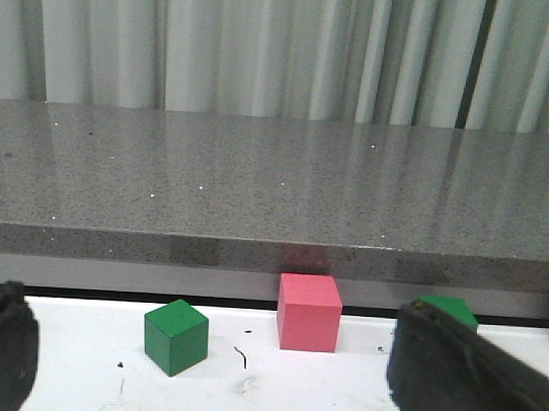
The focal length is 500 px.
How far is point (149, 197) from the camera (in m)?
0.660
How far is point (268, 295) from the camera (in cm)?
59.8
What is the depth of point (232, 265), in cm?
58.3
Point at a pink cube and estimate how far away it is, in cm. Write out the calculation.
Position in the image: (309, 311)
Edges: (306, 350), (312, 276)
Size in pixels = √((312 - 306)² + (350 - 276)²) = 74 px
Real size ≈ 8.1 cm
Distance = focal length · real size / size in pixels = 500 · 8.1 / 74 = 54.7 cm
